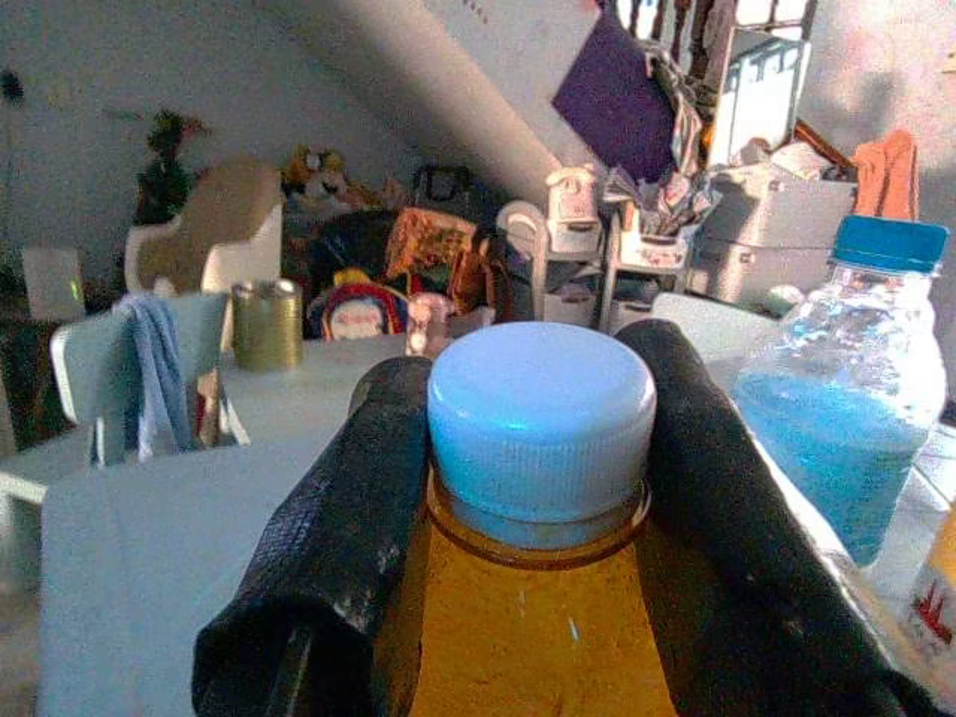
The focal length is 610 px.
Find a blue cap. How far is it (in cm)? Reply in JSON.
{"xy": [891, 244], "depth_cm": 19.6}
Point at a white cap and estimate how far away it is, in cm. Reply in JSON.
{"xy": [541, 417], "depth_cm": 6.6}
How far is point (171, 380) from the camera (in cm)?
106.3
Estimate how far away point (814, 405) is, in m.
0.198
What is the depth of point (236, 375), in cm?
119.4
